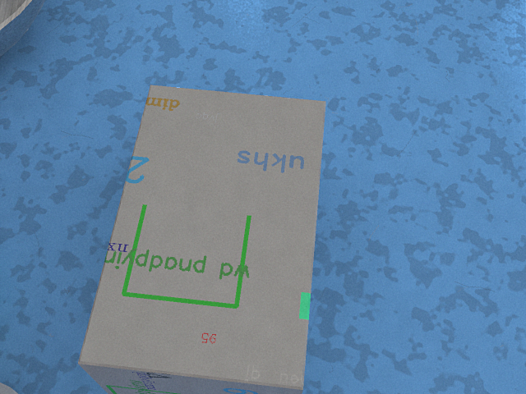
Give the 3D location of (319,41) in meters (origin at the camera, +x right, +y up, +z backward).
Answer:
(0.035, 0.096, -0.379)

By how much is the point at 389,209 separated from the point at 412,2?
0.154 m

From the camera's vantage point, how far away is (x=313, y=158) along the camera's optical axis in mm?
262

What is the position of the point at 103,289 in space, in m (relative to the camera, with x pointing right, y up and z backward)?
(-0.060, -0.035, -0.232)

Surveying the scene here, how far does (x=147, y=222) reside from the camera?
0.246m

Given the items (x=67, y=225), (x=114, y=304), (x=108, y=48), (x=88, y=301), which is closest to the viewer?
(x=114, y=304)

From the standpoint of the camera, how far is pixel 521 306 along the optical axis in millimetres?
296

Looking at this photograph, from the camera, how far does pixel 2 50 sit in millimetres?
335

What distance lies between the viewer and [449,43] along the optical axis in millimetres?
379

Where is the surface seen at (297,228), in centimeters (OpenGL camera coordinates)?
(1.4, -1.3, -24.5)

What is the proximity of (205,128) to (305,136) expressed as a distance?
0.044 m

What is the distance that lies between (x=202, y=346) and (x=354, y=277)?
10.6cm

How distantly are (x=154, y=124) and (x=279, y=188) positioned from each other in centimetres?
6.3

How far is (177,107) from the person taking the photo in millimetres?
274

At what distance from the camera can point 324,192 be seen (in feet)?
1.072

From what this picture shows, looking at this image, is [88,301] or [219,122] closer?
[219,122]

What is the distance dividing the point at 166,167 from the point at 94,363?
8.4cm

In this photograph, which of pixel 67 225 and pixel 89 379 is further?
pixel 67 225

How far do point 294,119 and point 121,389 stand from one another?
136 millimetres

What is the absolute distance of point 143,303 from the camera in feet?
0.753

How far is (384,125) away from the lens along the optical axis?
34.8 cm

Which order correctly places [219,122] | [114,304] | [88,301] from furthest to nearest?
[88,301]
[219,122]
[114,304]

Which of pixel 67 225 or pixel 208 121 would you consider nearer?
pixel 208 121
